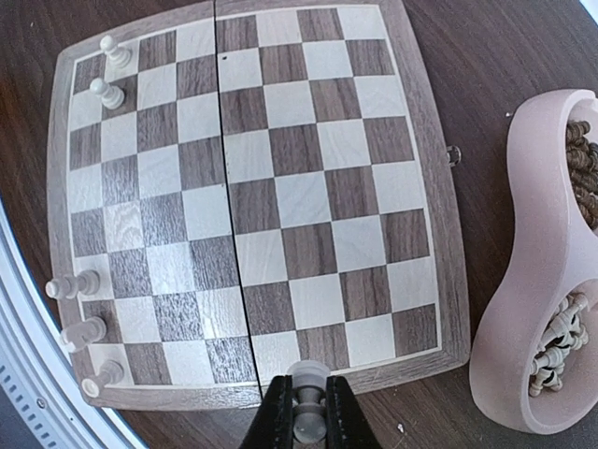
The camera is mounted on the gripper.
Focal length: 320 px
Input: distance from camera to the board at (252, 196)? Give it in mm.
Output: The camera sees the board at (252, 196) at a depth of 185 mm.
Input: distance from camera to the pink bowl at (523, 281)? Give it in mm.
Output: The camera sees the pink bowl at (523, 281) at a depth of 191 mm.
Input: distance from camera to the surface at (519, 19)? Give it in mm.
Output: The camera sees the surface at (519, 19) at a depth of 231 mm.
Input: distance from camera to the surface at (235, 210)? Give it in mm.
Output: The camera sees the surface at (235, 210) at a depth of 184 mm.
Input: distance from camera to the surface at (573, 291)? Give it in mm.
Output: The camera sees the surface at (573, 291) at a depth of 198 mm.
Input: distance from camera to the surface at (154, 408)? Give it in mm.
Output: The camera sees the surface at (154, 408) at a depth of 175 mm.
